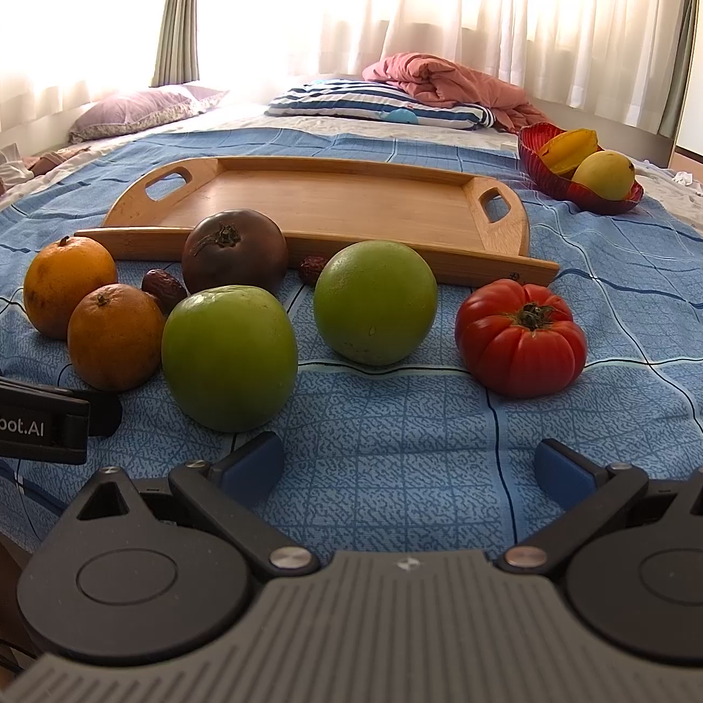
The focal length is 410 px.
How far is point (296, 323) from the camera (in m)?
0.217
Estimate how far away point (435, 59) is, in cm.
103.4
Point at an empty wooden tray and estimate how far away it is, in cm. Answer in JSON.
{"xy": [334, 200], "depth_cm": 37.6}
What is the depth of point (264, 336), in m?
0.142
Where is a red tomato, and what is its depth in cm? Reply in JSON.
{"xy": [521, 336], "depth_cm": 17.4}
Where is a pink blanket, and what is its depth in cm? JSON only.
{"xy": [448, 76], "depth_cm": 103.3}
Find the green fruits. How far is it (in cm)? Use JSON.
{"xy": [229, 357], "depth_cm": 13.5}
